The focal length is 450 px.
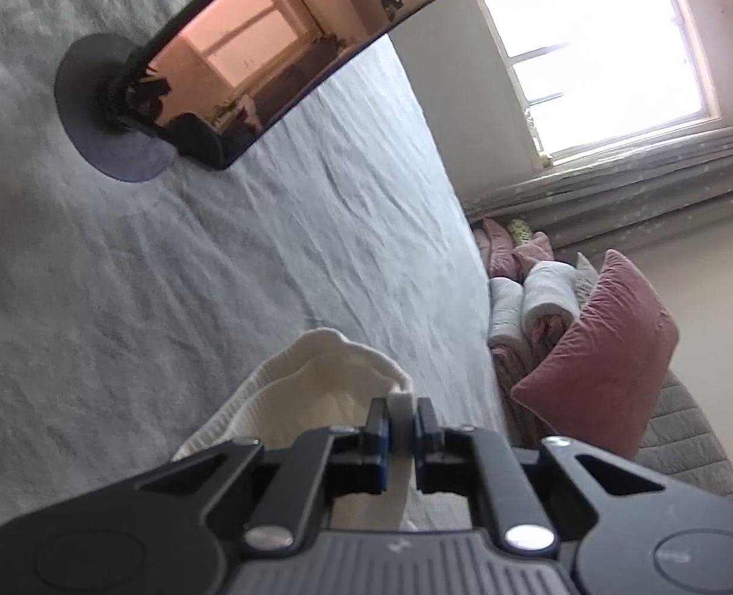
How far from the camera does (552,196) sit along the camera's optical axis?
2.309m

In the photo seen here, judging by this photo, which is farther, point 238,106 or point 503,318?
point 503,318

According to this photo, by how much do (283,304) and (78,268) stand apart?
0.143 meters

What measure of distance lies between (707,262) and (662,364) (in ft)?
4.720

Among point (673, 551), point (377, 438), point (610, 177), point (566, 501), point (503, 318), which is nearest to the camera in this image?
point (673, 551)

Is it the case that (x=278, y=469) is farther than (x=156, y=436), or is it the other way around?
(x=156, y=436)

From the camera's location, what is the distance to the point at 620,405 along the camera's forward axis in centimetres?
96.2

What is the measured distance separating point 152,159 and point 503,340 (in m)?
1.096

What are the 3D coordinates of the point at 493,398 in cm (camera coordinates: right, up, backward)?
(27.5, -22.0, -93.0)

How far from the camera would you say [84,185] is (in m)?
0.152

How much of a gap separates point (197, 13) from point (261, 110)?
5.9 cm

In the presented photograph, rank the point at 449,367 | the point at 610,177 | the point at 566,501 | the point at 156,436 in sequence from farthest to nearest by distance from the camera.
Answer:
the point at 610,177 > the point at 449,367 > the point at 156,436 > the point at 566,501

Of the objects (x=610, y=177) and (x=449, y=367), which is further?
(x=610, y=177)

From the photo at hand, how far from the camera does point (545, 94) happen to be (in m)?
2.359

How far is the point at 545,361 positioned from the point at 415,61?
192.0cm

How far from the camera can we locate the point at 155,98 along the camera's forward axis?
0.139 metres

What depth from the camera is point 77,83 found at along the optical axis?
15.5 centimetres

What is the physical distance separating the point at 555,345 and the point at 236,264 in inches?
42.10

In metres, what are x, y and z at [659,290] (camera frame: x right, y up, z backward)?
(1.565, 0.040, -2.018)

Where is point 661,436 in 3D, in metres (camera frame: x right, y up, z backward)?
(0.991, -0.474, -1.215)

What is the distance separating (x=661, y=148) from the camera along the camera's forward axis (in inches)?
80.80

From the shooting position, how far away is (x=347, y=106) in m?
0.554

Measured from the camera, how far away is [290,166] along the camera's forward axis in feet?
1.118
